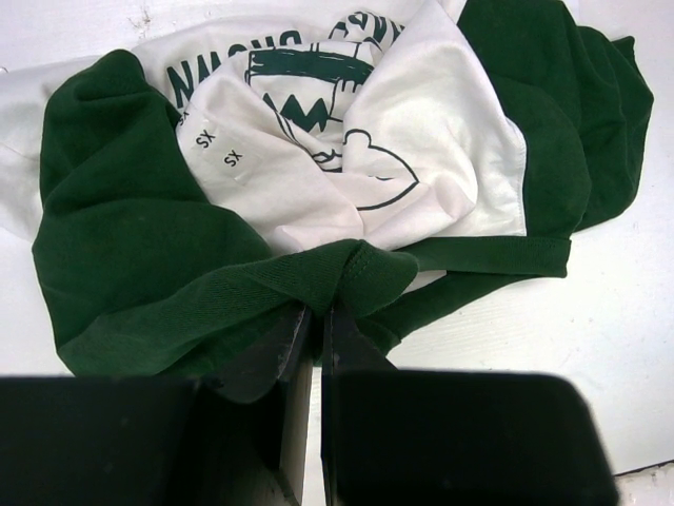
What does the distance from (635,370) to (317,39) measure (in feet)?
1.24

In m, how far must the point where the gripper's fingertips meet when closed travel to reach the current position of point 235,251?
0.09

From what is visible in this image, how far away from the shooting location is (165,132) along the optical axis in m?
0.22

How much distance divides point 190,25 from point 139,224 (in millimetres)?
151

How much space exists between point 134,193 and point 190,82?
8.0 centimetres

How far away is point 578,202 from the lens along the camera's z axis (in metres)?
0.26

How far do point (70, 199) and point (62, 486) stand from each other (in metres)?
0.23

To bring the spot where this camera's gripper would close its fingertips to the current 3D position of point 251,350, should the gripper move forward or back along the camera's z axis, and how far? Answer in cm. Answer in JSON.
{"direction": "back", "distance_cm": 5.4}

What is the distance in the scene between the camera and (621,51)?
0.32 metres

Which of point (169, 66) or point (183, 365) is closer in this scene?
point (183, 365)

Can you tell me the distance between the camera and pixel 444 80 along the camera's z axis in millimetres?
232

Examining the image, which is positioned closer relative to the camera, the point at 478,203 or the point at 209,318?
the point at 209,318

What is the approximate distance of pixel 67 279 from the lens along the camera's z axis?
0.22 m

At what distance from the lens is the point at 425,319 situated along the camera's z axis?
265mm

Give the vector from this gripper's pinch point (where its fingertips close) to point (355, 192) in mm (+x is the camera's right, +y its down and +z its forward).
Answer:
(19, -58, 99)

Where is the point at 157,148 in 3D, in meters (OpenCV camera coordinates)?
(-0.095, -0.061, 0.223)

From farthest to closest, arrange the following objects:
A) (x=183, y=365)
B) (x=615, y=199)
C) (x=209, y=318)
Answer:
(x=615, y=199)
(x=183, y=365)
(x=209, y=318)

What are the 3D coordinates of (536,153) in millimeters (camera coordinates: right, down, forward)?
(124, -65, 249)

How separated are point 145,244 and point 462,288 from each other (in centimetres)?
19.6

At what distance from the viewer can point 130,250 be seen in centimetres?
21.6

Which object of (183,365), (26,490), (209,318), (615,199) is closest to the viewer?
(26,490)

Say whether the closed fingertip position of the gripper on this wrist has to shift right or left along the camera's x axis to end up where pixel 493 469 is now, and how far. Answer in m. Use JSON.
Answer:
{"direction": "right", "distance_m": 0.017}

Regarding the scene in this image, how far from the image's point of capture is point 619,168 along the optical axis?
301 millimetres

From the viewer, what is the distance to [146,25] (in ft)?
0.89

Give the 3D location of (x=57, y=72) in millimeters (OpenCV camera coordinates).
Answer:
(-180, -123, 266)

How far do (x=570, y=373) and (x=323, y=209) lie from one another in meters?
0.26
